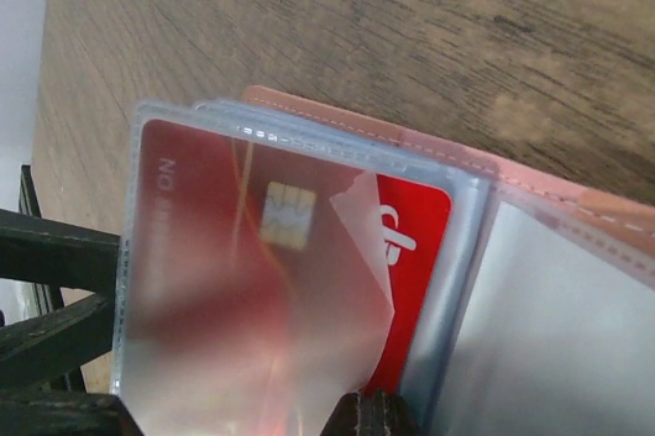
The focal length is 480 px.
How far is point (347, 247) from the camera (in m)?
0.09
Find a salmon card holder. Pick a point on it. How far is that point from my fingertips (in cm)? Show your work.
Where the fingertips would meet: at (371, 422), depth ≈ 9.5 cm
Salmon card holder: at (257, 303), depth ≈ 9.0 cm
Ahead = object depth - fingertip depth = 9.0 - 9.5 = -0.5 cm
Right of the fingertips ≈ -2.1 cm
Down from the fingertips ≈ -2.4 cm
Straight-line distance = sqrt(ahead^2 + right^2 + down^2) = sqrt((-0.5)^2 + (-2.1)^2 + (-2.4)^2) = 3.2 cm
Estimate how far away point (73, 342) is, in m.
0.10
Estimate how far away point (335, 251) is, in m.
0.09
